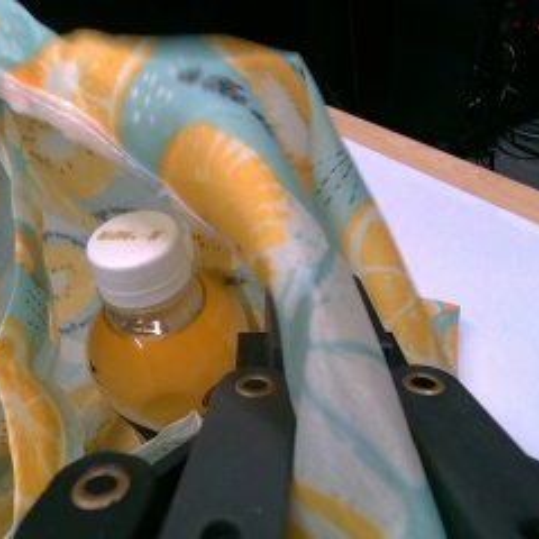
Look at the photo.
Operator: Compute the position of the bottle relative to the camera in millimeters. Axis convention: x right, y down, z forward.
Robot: (-31, 16, 158)
